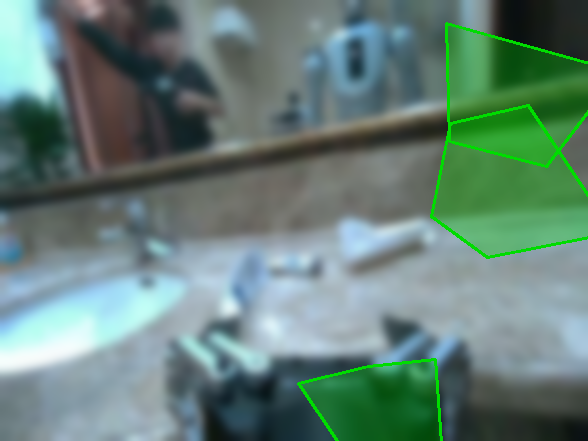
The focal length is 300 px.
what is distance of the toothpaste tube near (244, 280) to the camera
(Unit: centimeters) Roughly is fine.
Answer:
45
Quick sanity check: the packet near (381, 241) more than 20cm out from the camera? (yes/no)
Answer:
yes
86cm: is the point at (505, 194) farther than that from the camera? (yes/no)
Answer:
no
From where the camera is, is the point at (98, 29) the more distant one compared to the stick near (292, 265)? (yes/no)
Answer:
yes
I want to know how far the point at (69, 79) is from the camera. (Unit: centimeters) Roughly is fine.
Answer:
163
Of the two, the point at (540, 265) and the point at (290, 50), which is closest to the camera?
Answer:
point at (540, 265)
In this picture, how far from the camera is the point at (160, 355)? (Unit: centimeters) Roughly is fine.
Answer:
37
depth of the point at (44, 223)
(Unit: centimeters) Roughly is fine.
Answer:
97
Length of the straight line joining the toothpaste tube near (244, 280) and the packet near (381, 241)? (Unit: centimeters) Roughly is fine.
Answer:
22
